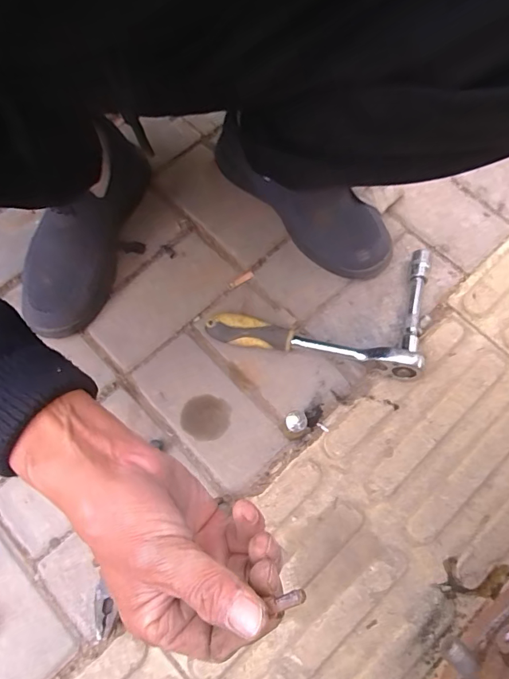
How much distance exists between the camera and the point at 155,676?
396 mm

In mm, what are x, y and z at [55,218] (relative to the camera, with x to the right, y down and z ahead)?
(-231, -135, 534)

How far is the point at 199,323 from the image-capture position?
1.822ft

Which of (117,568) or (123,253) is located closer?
(117,568)

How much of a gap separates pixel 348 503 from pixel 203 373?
0.743 ft

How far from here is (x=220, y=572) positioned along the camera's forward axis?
197 mm

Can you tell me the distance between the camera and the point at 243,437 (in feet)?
1.607

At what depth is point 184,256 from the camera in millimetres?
590

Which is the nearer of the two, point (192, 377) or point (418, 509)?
point (418, 509)

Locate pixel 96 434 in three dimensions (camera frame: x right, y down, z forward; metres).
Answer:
(-0.092, 0.057, 0.249)

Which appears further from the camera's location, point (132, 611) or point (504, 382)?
point (504, 382)

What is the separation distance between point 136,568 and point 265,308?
15.37 inches

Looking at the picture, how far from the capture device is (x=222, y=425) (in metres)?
0.496

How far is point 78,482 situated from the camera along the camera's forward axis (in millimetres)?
223

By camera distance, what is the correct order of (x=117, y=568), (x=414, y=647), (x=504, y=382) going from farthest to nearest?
(x=504, y=382) > (x=414, y=647) > (x=117, y=568)

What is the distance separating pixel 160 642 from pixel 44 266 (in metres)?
0.448

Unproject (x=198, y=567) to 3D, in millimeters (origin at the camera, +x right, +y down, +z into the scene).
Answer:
(-27, 111, 198)

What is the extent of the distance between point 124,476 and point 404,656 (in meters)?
0.369

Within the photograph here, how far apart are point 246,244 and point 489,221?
0.328m

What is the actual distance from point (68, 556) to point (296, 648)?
257 millimetres

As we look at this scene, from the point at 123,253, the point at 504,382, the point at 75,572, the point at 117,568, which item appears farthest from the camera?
the point at 123,253

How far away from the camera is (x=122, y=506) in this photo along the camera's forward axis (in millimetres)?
210

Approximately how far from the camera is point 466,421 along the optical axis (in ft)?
1.604
